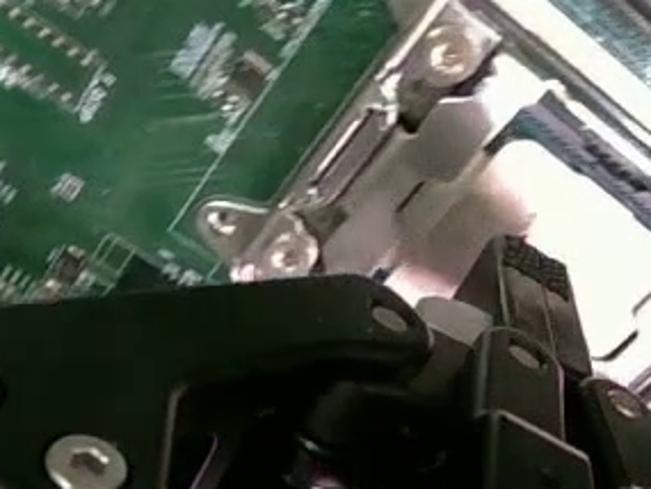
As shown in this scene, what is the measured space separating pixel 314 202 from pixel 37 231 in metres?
0.054

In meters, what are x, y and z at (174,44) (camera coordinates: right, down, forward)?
(-0.024, -0.032, 0.156)

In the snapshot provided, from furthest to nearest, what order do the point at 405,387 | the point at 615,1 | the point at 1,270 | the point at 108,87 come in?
1. the point at 1,270
2. the point at 108,87
3. the point at 615,1
4. the point at 405,387

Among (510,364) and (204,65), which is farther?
(204,65)

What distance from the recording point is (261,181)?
16.6 cm

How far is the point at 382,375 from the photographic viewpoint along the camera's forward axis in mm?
108

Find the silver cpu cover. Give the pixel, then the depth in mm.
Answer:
[480,67], 145 mm

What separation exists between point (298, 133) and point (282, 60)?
0.041 feet

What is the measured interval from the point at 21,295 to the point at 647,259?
4.68 inches

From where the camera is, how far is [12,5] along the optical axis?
0.157m

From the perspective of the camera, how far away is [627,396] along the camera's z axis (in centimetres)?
12.4

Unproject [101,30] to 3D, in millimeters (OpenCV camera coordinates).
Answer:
(-36, -34, 157)

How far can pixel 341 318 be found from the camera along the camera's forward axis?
0.356 ft

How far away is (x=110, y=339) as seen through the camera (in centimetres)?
9.0

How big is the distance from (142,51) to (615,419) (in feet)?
0.317

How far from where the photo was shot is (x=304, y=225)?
16.3cm

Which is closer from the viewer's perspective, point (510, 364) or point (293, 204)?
point (510, 364)

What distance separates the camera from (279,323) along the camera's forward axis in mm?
103
